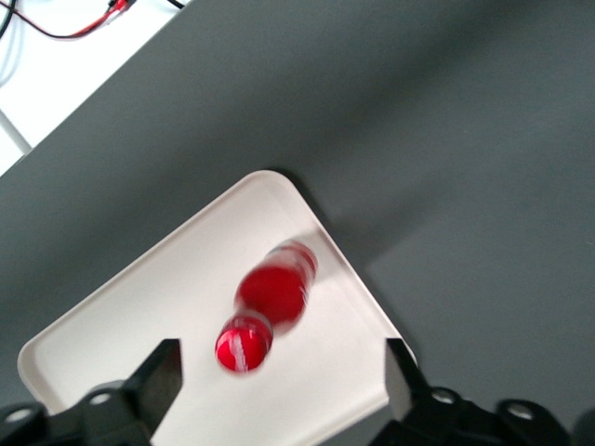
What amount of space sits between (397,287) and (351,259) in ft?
0.175

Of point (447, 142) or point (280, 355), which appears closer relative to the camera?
point (447, 142)

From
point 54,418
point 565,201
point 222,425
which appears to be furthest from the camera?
point 222,425

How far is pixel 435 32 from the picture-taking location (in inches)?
12.93

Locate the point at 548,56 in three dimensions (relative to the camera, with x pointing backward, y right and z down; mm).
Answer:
(-323, 224, -152)

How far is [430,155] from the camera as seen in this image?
0.341 m

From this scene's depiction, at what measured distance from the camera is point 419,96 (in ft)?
1.102

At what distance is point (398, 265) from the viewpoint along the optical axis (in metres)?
0.355

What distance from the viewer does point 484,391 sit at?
362 millimetres

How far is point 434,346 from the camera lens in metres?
0.361

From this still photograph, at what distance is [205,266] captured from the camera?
36.9 centimetres

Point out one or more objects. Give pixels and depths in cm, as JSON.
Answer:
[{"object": "bottle", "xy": [271, 299], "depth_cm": 23.1}, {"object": "tray", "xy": [140, 325], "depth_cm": 38.2}]

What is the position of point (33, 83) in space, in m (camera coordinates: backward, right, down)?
(-0.407, -0.307, -0.161)

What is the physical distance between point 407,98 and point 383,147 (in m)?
0.050

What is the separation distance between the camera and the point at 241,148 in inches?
13.97

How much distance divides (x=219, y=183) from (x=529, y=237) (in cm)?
30.6

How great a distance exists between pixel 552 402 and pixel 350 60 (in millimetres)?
393

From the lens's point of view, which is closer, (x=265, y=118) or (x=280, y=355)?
(x=265, y=118)
